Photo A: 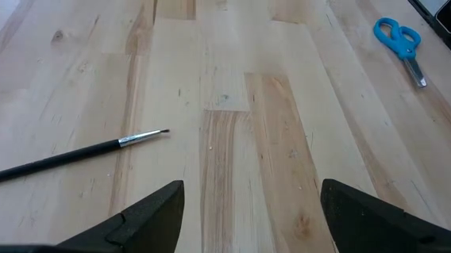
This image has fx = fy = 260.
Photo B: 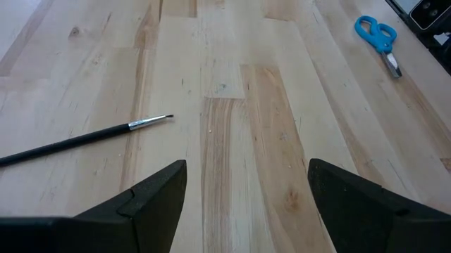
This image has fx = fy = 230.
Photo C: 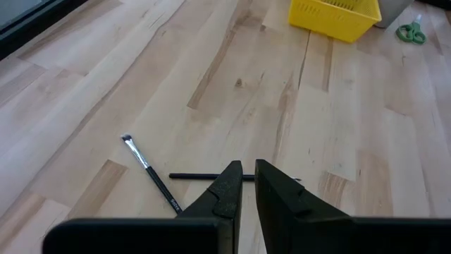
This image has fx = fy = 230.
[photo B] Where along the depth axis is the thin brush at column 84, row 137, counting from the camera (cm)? Somewhere near 16.5 cm.
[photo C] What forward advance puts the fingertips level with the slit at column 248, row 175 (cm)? It's 11.1 cm.
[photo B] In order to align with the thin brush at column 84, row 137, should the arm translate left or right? From what I can see, left.
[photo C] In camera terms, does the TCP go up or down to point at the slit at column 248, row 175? Go down to aim at the slit at column 248, row 175.
